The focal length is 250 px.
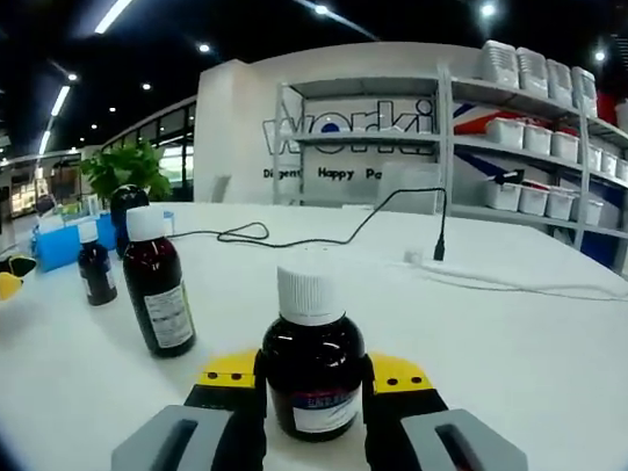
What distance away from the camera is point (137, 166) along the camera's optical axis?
0.632 m

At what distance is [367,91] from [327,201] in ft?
4.112

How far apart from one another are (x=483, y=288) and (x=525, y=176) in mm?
2394

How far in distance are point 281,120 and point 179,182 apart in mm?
2749

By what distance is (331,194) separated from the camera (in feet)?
8.604

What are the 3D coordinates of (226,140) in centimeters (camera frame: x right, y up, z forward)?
(-105.5, 113.6, 268.2)

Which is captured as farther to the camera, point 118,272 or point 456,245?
point 456,245

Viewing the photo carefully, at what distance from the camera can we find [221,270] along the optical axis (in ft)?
1.139

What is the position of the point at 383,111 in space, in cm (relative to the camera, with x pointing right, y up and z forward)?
(71.3, 128.6, 225.3)

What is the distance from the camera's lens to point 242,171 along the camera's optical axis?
2922 mm

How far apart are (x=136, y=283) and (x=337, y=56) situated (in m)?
3.010

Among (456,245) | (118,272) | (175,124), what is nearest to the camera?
(118,272)

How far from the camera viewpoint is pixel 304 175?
266.6 centimetres

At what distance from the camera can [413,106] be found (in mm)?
2133

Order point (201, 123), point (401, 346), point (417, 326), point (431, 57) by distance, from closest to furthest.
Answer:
point (401, 346)
point (417, 326)
point (431, 57)
point (201, 123)

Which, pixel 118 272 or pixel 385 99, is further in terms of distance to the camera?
pixel 385 99

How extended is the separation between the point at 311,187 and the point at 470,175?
5.570 ft

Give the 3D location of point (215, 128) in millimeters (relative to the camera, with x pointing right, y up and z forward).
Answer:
(-1247, 1344, 2705)

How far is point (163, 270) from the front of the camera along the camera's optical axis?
147 millimetres

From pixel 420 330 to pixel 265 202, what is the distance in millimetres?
2844

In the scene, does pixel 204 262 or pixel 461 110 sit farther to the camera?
pixel 461 110

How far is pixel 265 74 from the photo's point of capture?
2.582 m

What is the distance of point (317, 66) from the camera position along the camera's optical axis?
93.28 inches
